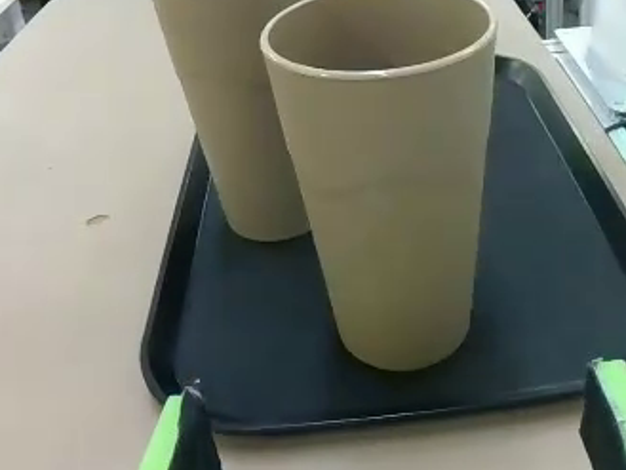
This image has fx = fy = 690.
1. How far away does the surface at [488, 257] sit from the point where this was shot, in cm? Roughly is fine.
37 cm
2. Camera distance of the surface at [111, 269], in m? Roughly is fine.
0.41 m
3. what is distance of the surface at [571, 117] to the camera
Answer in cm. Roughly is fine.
48 cm
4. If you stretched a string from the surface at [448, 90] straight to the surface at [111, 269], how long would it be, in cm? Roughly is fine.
26 cm
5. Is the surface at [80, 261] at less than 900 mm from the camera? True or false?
true
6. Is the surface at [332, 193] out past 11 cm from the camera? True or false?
true
